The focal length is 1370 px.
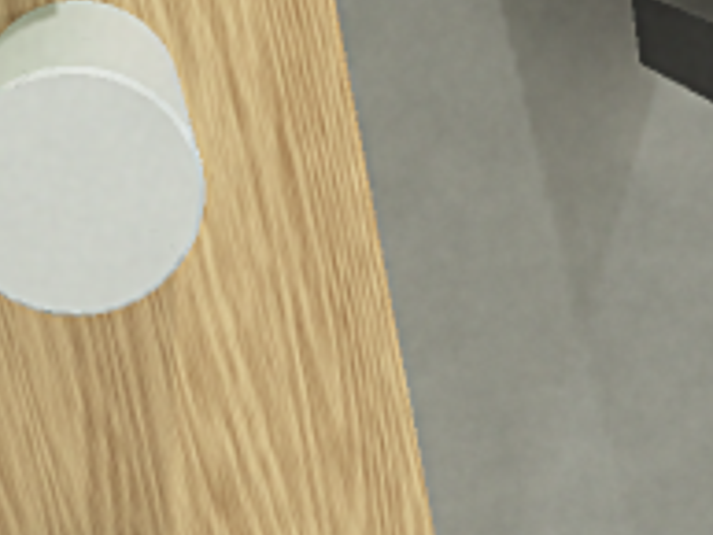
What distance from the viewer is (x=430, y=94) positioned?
1151 millimetres

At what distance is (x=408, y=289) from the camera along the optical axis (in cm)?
120.8

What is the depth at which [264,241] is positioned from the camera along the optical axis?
0.294 metres

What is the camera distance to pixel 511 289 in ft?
4.017

